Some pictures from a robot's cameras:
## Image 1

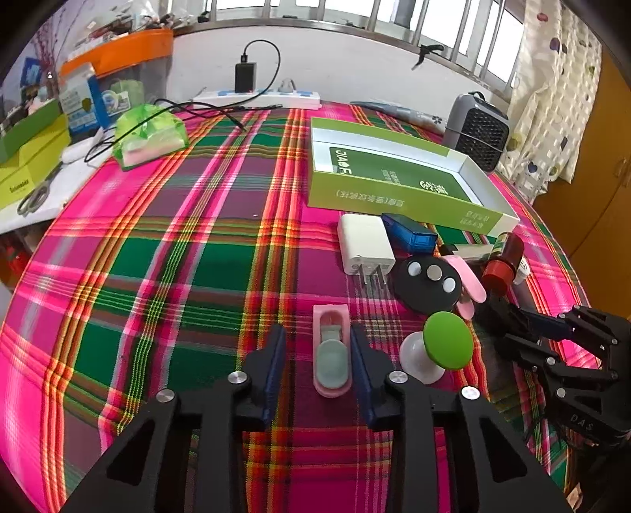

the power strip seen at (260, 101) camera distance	14.7 in
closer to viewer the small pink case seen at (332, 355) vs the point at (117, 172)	the small pink case seen at (332, 355)
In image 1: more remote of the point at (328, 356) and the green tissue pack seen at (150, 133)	the green tissue pack seen at (150, 133)
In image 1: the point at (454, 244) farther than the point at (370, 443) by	3.5 in
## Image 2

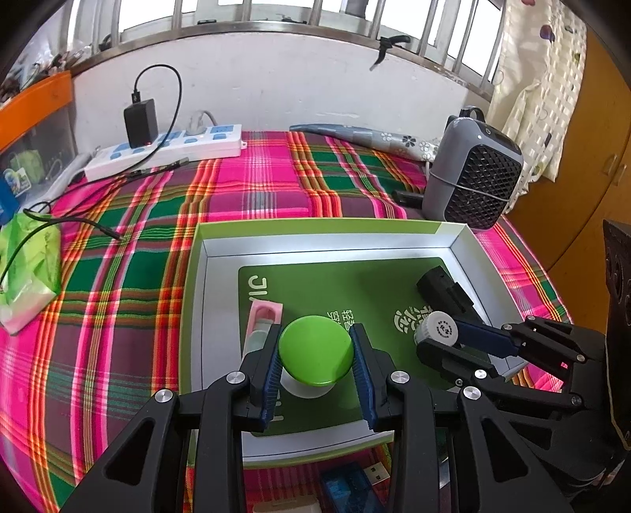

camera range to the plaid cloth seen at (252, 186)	9.8 in
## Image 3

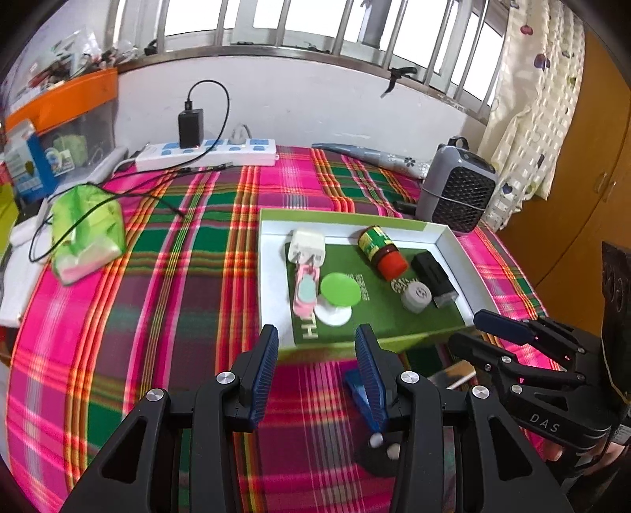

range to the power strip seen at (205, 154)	13.2 in
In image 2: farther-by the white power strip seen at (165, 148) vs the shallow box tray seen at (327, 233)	2.7 in
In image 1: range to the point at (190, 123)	12.0 in
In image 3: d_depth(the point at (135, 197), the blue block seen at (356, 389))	4.5 in
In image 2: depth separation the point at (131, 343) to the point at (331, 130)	9.5 in
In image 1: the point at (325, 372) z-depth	4.1 in
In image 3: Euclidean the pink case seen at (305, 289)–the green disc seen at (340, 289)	1.1 in
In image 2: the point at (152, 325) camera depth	5.3 in
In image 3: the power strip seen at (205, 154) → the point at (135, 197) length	5.2 in
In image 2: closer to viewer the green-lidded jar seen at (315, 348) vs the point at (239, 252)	the green-lidded jar seen at (315, 348)
